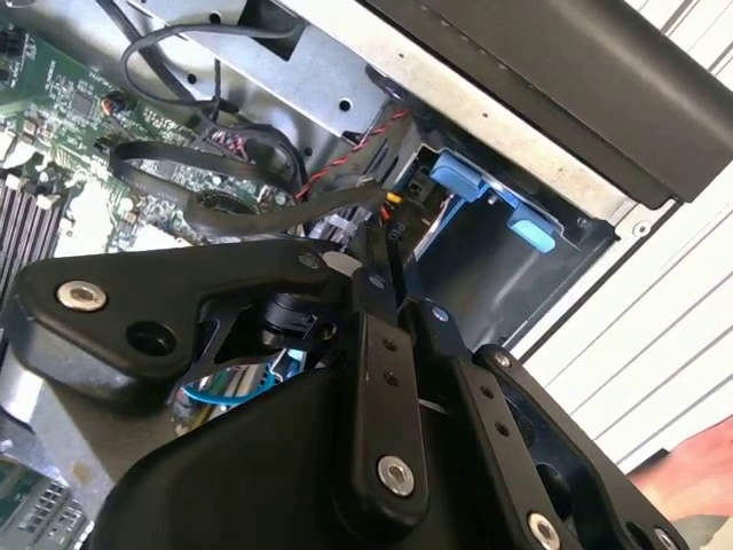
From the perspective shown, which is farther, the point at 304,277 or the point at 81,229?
the point at 81,229

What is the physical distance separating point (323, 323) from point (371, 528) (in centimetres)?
5.8

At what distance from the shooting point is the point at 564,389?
1.186ft

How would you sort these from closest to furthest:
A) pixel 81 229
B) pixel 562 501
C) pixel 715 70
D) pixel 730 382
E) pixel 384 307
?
pixel 562 501 < pixel 384 307 < pixel 715 70 < pixel 81 229 < pixel 730 382

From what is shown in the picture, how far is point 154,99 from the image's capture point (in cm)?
23.4

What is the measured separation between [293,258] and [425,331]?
40mm

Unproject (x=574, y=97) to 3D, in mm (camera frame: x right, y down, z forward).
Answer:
(57, -48, 123)

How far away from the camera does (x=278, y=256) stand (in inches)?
4.33

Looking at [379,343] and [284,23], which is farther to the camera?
[284,23]

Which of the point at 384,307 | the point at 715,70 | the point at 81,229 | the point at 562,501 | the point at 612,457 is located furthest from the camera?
the point at 612,457

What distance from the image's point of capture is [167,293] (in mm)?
81

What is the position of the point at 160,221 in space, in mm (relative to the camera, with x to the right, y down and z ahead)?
(-138, -35, 307)

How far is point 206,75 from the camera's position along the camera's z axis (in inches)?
10.83

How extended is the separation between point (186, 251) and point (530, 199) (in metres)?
0.111

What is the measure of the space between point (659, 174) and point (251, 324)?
0.122 m

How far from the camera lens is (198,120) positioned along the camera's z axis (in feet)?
0.927

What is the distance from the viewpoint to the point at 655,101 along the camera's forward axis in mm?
124

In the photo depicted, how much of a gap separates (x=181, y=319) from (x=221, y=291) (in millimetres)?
13

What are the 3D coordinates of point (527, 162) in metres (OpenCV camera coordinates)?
(0.047, -0.032, 0.132)

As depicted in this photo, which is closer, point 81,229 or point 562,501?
point 562,501

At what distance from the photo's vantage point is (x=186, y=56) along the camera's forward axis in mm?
272

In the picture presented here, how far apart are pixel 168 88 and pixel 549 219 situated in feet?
0.794

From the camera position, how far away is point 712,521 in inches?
28.93
